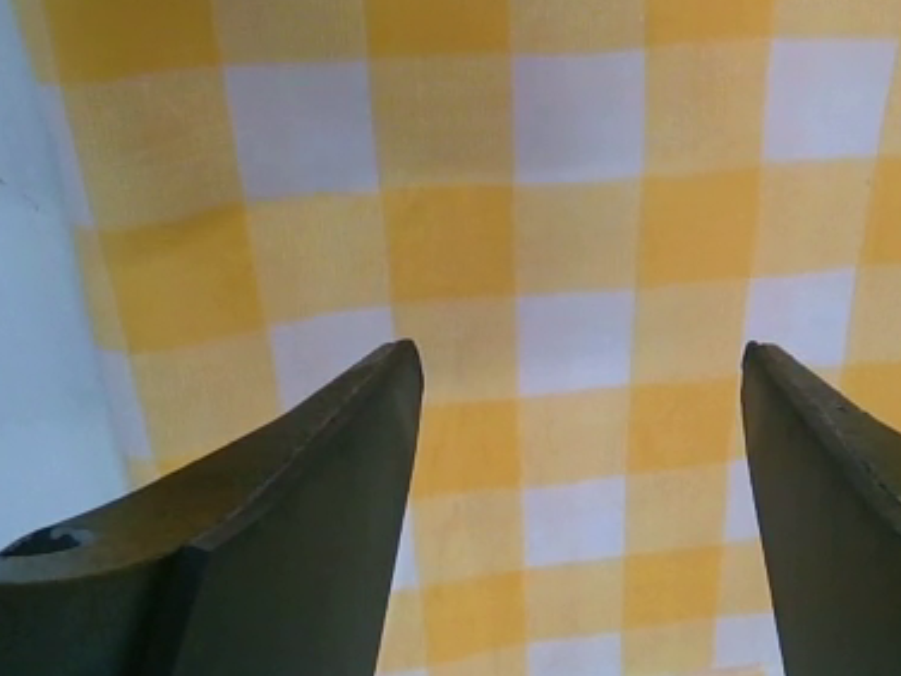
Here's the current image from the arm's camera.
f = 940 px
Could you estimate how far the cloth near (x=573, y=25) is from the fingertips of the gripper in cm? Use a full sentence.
Right now, the cloth is 6.2 centimetres from the gripper tips.

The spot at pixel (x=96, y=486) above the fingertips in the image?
No.

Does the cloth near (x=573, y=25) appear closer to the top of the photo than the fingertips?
Yes.

